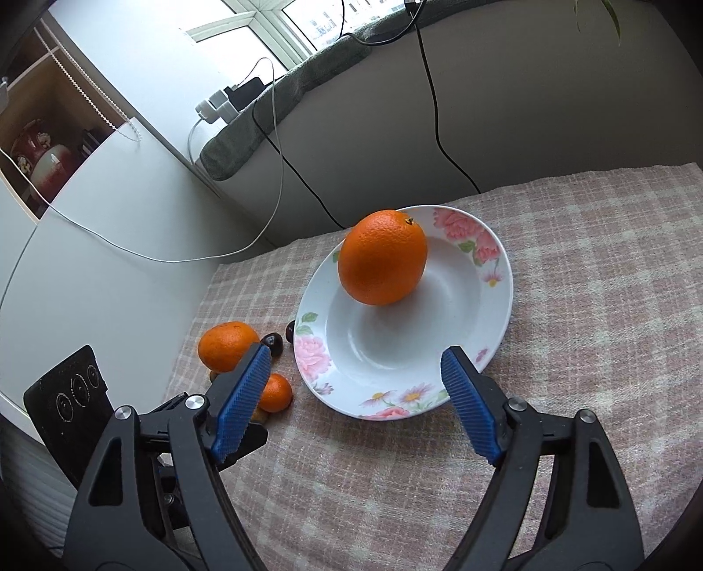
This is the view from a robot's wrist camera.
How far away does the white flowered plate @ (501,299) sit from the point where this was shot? around 14.6 centimetres
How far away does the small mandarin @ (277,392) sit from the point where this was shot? around 21.5 centimetres
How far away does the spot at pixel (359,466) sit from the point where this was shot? around 15.9 centimetres
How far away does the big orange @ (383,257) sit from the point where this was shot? around 17.8 centimetres
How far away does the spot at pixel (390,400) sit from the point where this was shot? around 15.5 centimetres
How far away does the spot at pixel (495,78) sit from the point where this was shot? around 22.2 centimetres
